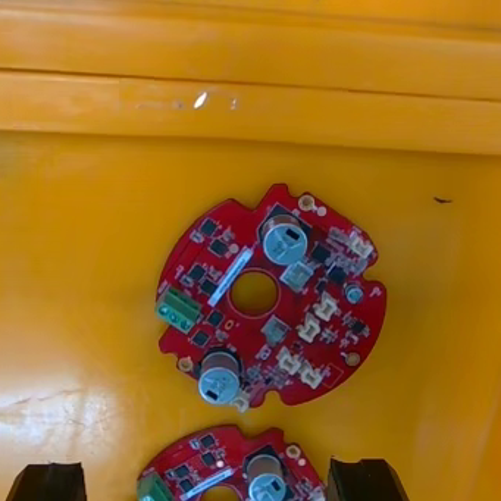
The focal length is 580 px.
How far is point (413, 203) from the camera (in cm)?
23.6
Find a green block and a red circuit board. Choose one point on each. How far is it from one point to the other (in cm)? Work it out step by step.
Green block: at (179, 312), depth ≈ 22.1 cm
Red circuit board: at (188, 467), depth ≈ 26.2 cm
Difference across the image ≈ 7.9 cm
Depth difference = 26.2 - 22.1 = 4.1 cm
Distance = sqrt(difference across the image^2 + depth difference^2) = sqrt(7.9^2 + 4.1^2) = 8.9 cm
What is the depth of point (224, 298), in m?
0.23
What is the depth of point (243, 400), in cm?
24.0
